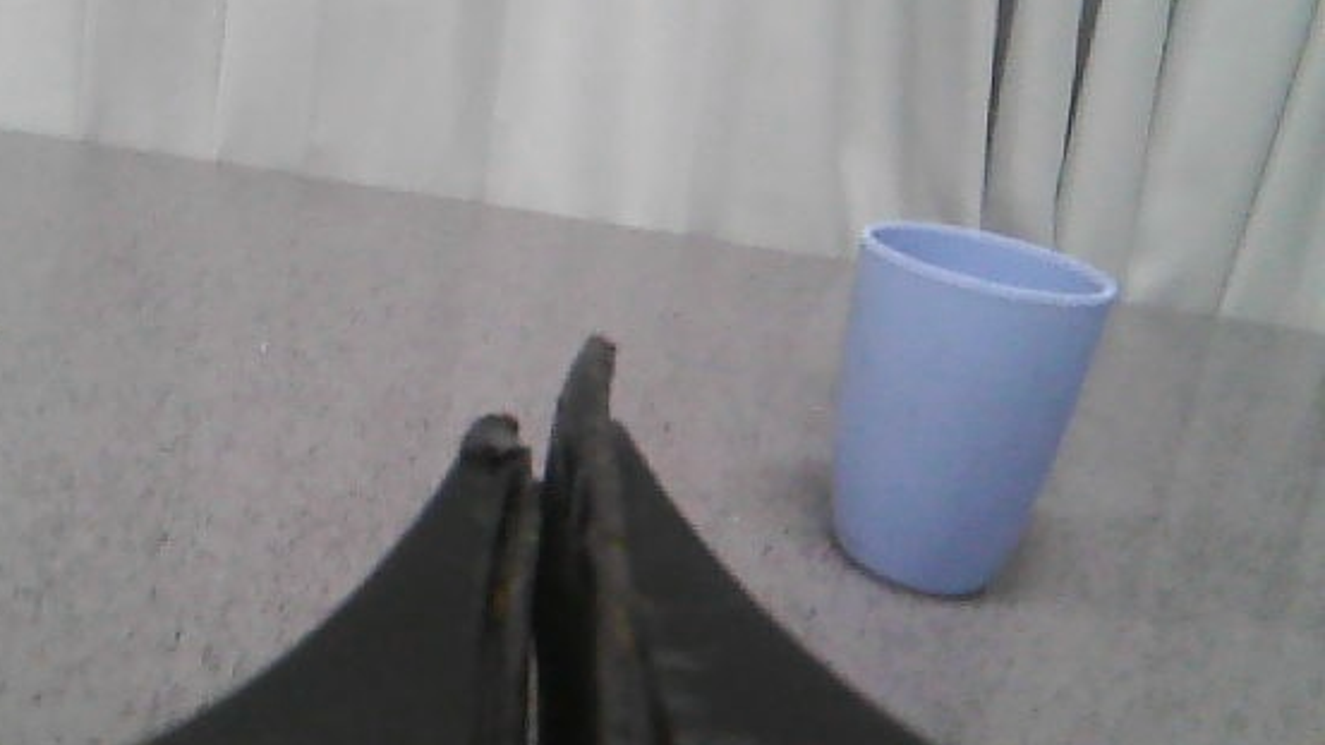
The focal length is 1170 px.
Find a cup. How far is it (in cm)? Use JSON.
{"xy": [976, 324], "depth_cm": 34.9}
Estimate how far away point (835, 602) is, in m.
0.371
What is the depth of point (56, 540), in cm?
33.5
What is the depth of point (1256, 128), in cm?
79.0
